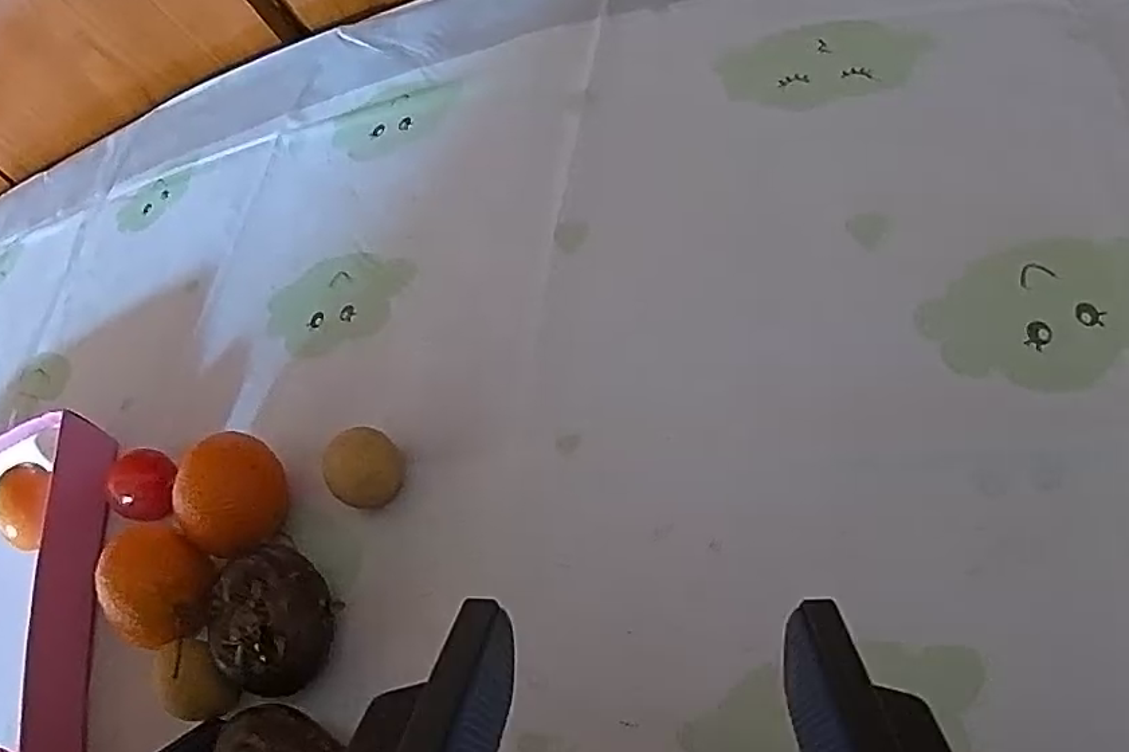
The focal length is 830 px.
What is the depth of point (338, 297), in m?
0.285
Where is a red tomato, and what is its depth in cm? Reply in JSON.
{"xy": [138, 484], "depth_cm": 25.5}
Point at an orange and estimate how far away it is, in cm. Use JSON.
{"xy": [228, 490], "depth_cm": 22.3}
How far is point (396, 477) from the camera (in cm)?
23.2
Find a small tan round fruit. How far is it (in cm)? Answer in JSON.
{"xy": [363, 466], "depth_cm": 22.7}
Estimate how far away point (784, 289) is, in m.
0.223
